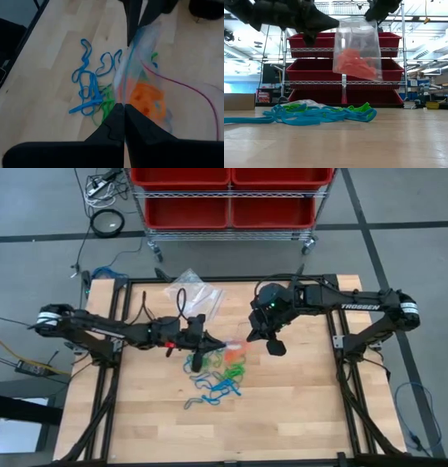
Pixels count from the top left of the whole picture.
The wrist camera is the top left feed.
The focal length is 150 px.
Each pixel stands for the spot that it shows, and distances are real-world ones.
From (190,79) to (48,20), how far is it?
1.471 feet

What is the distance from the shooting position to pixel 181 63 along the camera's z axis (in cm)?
37.4

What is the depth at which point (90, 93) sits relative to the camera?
1.183ft

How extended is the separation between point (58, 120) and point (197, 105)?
1.019 feet

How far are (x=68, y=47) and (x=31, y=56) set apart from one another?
110mm

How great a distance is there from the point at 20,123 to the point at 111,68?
25.4cm

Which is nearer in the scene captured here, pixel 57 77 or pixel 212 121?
pixel 212 121

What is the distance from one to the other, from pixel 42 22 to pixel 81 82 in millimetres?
266

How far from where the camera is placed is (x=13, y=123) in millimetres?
352

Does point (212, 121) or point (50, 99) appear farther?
point (50, 99)

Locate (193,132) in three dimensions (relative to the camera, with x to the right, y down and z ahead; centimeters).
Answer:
(16.5, 9.8, 31.0)

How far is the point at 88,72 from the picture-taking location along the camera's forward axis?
387mm

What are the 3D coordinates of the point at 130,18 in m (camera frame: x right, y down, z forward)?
(0.018, -0.064, 0.149)

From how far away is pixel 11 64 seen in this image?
42.2 cm

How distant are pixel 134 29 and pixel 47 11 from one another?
459mm

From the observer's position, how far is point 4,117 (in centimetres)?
36.0

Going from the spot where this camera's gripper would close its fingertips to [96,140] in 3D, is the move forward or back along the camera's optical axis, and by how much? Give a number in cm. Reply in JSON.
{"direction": "back", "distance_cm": 5.1}

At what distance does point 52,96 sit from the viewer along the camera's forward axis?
37.0 cm

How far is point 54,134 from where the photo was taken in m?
0.332

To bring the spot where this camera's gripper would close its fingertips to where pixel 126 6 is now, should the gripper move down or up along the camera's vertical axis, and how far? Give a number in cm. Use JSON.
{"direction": "up", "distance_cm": 10.8}

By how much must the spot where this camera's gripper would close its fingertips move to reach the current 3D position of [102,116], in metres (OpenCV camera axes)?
(-0.029, 0.055, 0.230)

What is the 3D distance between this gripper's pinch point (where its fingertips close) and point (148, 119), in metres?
0.033

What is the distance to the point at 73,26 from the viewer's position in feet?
1.498

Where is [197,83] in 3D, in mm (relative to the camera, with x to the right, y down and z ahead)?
(194, -2, 350)

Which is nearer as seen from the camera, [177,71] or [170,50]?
[177,71]

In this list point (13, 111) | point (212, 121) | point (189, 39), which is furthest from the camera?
point (189, 39)

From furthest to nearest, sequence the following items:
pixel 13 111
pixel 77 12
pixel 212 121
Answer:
pixel 77 12 > pixel 13 111 > pixel 212 121
